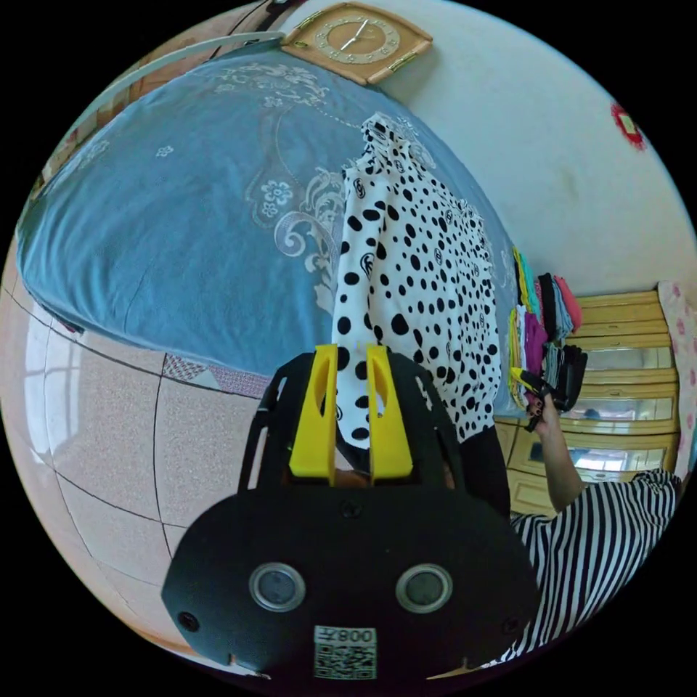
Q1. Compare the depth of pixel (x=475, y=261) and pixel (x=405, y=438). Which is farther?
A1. Pixel (x=475, y=261)

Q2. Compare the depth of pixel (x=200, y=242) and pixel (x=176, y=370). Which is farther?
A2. Pixel (x=176, y=370)

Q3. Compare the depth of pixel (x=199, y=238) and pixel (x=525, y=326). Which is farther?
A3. Pixel (x=525, y=326)

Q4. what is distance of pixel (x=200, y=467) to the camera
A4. 57.0 centimeters

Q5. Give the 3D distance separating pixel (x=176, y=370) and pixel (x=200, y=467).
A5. 37.7 centimeters

